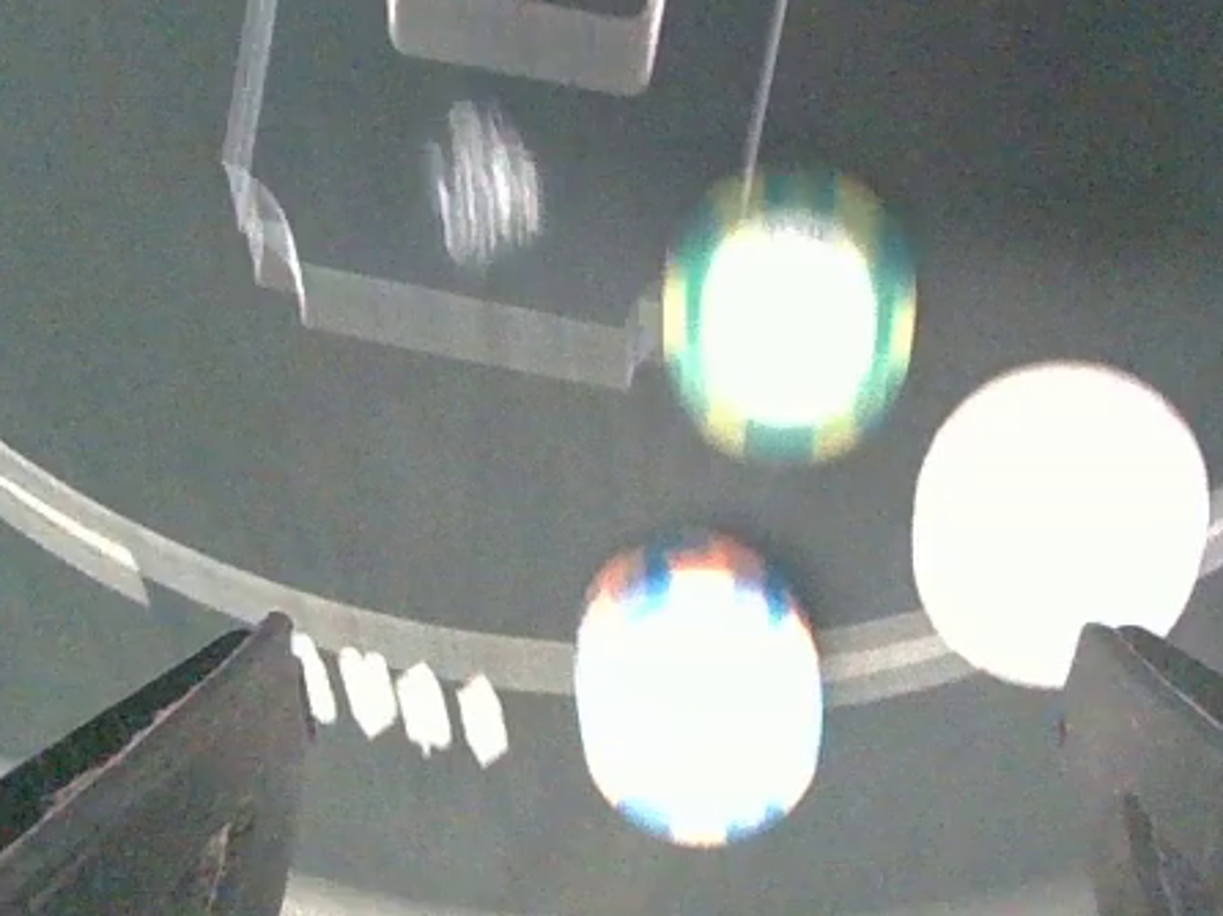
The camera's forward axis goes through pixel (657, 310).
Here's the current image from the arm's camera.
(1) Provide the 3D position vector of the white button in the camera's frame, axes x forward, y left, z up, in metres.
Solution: [0.179, -0.068, -0.035]
